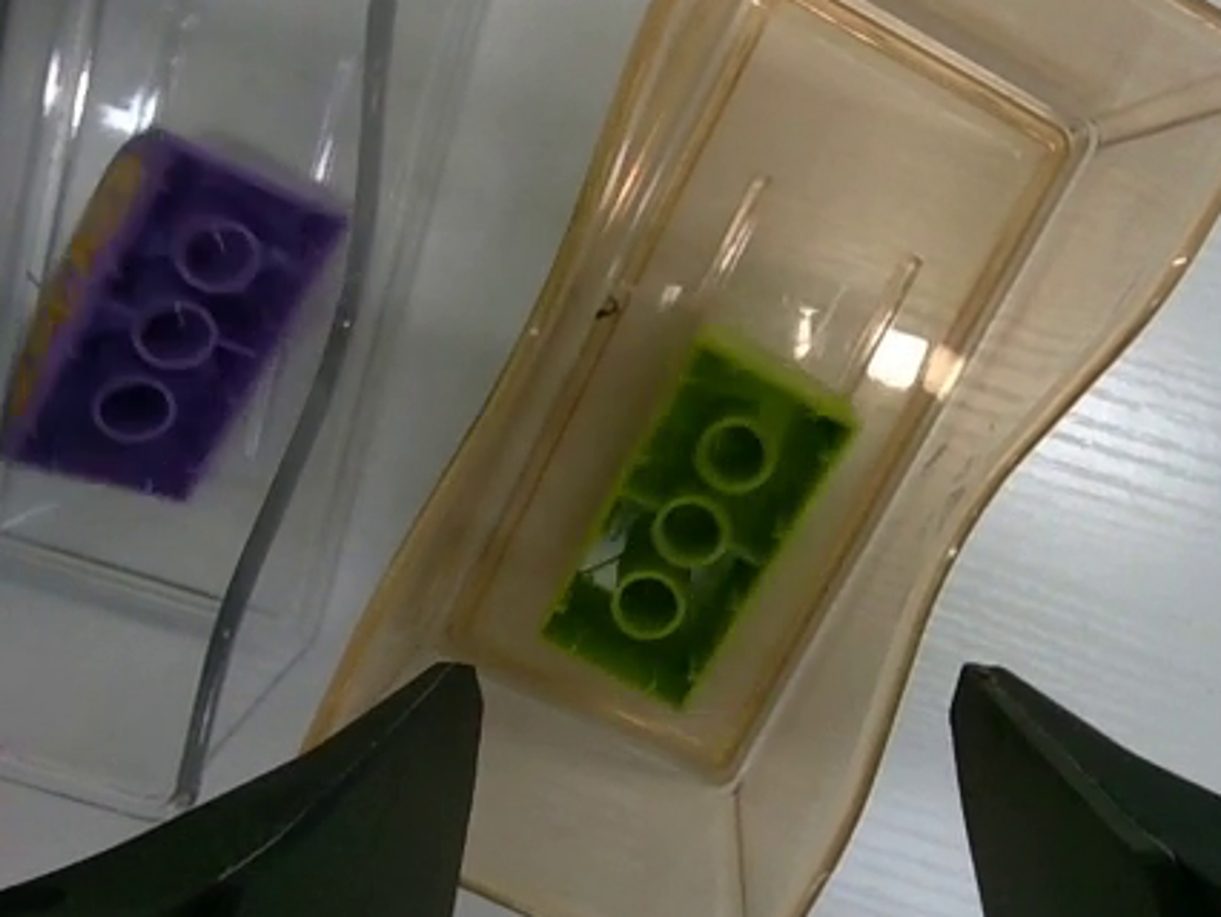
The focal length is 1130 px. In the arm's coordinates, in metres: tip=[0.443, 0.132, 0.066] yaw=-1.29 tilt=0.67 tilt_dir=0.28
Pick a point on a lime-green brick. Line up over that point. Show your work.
Lime-green brick: at (700, 537)
Going straight down, the gripper lands at: (715, 586)
Offset right in the picture ≈ -0.003 m
Offset up in the picture ≈ 0.009 m
Picture right, in the arm's axes = (cos(yaw), sin(yaw)) = (cos(-1.29), sin(-1.29)) = (0.277, -0.961)
Picture up, in the arm's axes = (-sin(yaw), cos(yaw)) = (0.961, 0.277)
Move = offset right × picture right + offset up × picture up = -0.003 × (0.277, -0.961) + 0.009 × (0.961, 0.277) = (0.008, 0.005) m
New position = tip + move = (0.443, 0.132) + (0.008, 0.005) = (0.451, 0.137) m
Distance to move = √(0.008² + 0.005²) = 0.009 m
Lined up before moving (within 0.02 m)? 0.009 < 0.02, so yes
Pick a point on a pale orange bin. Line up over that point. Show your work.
Pale orange bin: at (1145, 136)
Going straight down, the gripper lands at: (715, 586)
Offset right in the picture ≈ 0.067 m
Offset up in the picture ≈ 0.076 m
Picture right, in the arm's axes = (cos(yaw), sin(yaw)) = (cos(-1.29), sin(-1.29)) = (0.277, -0.961)
Picture up, in the arm's axes = (-sin(yaw), cos(yaw)) = (0.961, 0.277)
Move = offset right × picture right + offset up × picture up = 0.067 × (0.277, -0.961) + 0.076 × (0.961, 0.277) = (0.092, -0.043) m
New position = tip + move = (0.443, 0.132) + (0.092, -0.043) = (0.535, 0.089) m
Distance to move = √(0.092² + (-0.043)²) = 0.102 m
Lined up before moving (within 0.02 m)? 0.102 ≥ 0.02, so no
